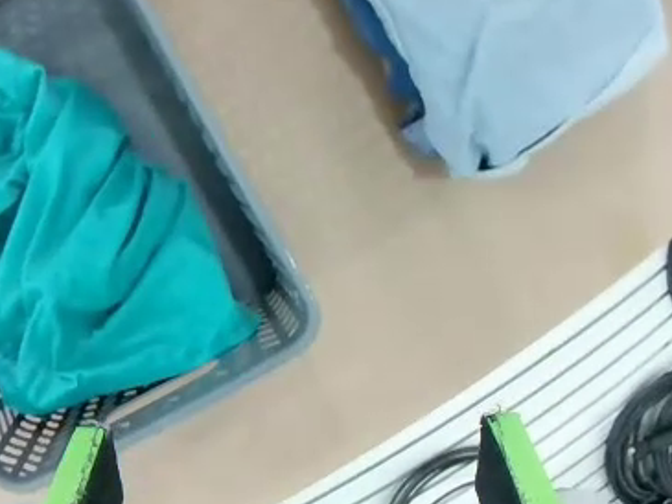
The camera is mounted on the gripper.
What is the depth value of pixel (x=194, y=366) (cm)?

40.4

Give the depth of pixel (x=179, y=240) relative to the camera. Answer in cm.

40.8

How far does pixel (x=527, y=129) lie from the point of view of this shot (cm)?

41.8

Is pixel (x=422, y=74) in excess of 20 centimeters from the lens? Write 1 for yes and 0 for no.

1

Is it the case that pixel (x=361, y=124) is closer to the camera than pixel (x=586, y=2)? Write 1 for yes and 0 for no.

0

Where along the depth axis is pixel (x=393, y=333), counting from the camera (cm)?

51.0

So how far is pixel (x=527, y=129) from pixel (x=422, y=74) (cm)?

7.9

